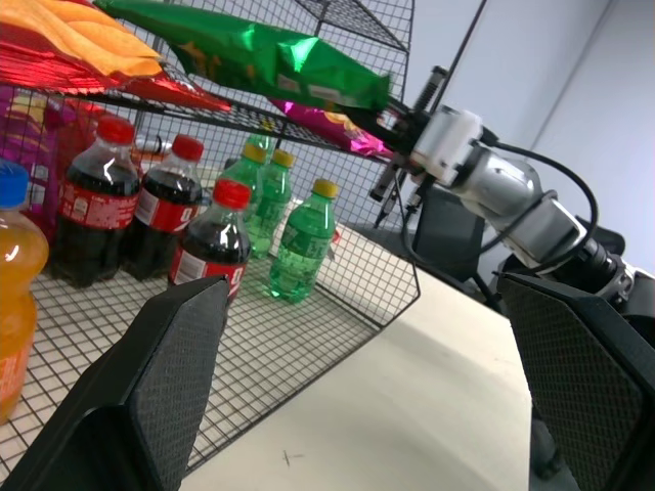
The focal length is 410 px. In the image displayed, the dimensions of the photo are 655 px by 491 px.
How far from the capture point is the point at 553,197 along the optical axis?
350mm

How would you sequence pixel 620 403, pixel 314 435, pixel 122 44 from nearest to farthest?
pixel 620 403, pixel 122 44, pixel 314 435

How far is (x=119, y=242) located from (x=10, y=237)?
177 millimetres

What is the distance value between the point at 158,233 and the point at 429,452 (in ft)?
1.073

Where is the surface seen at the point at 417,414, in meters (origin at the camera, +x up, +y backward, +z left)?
(-0.169, -0.406, -0.089)

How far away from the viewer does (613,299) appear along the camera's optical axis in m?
0.362

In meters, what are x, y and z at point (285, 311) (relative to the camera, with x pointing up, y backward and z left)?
(-0.076, -0.483, 0.052)

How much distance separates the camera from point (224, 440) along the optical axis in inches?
11.23

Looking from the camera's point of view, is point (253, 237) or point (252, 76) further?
point (253, 237)

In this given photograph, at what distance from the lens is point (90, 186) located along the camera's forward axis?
1.063 ft

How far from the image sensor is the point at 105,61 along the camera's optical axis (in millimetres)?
166

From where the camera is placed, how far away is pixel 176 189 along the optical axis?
382 mm

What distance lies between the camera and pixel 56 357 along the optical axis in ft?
0.950

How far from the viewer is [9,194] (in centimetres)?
18.1

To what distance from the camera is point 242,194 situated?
12.63 inches

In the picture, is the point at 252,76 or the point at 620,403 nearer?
the point at 620,403

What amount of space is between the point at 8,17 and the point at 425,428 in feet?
1.365

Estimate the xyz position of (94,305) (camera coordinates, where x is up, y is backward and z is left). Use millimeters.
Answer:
(-51, -356, 208)

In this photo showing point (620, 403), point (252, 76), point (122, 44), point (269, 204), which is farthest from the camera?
point (269, 204)

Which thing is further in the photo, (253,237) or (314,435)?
(253,237)

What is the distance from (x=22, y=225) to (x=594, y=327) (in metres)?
0.236

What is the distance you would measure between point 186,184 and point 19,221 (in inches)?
7.85

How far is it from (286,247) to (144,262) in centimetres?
15.3
